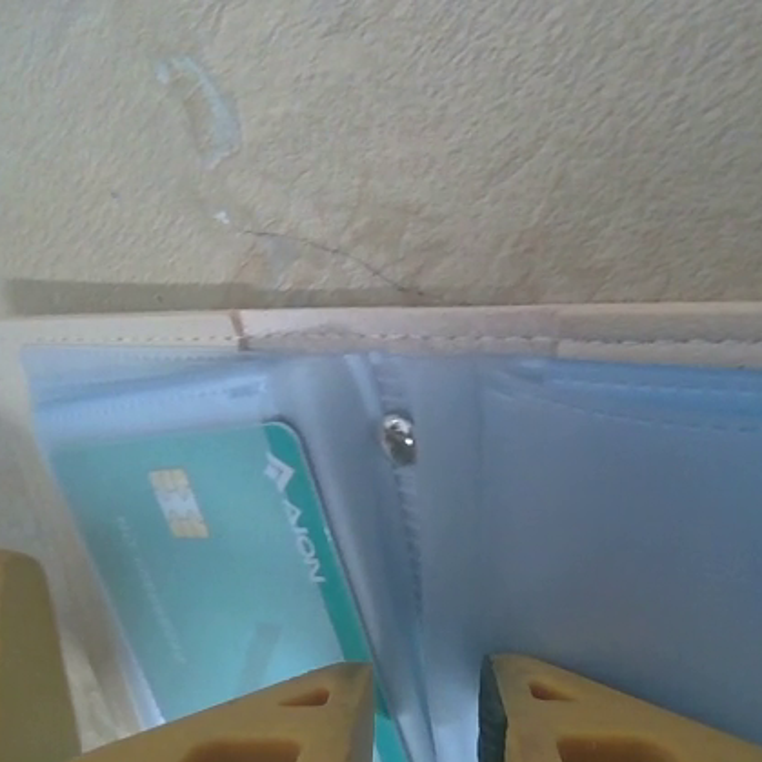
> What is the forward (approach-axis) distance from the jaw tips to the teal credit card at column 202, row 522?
approximately 1.7 centimeters
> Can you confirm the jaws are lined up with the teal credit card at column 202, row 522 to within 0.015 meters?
no
